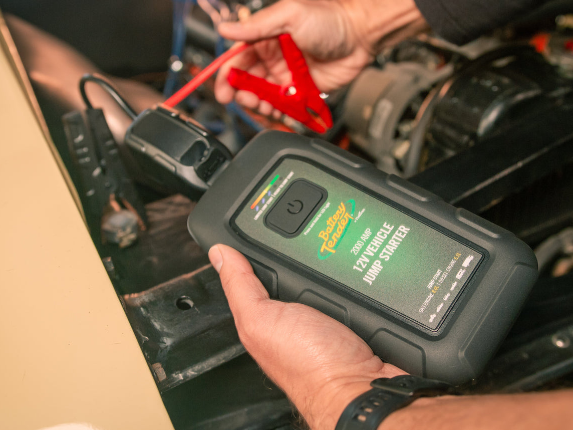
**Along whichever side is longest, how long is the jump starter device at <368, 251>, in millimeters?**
Roughly 204 millimeters.

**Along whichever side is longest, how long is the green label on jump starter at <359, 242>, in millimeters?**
Roughly 141 millimeters.

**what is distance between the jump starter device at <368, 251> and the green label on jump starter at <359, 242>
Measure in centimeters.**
Roughly 0.8 centimeters.

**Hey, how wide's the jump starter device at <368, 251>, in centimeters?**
Roughly 9.3 centimeters.

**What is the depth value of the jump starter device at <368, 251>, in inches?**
Roughly 15.0 inches.

